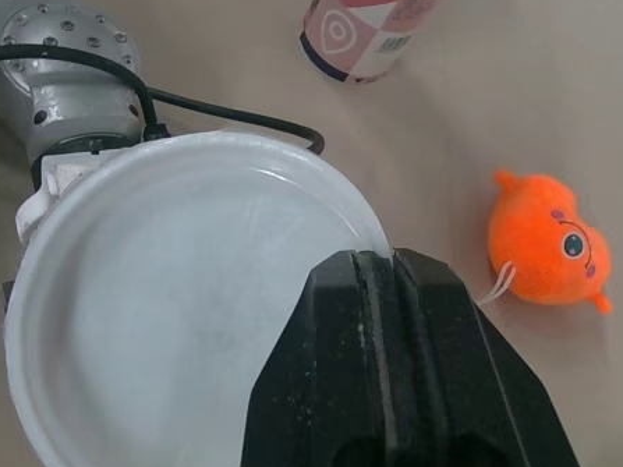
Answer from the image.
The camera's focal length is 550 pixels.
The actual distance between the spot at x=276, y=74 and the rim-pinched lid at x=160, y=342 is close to 271 mm.
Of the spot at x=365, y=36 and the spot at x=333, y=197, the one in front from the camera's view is the spot at x=333, y=197.
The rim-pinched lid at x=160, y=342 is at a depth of 109 mm.
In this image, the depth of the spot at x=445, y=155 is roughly 380 mm.
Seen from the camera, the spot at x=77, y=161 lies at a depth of 208 mm.
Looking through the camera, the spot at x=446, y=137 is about 388 mm away.
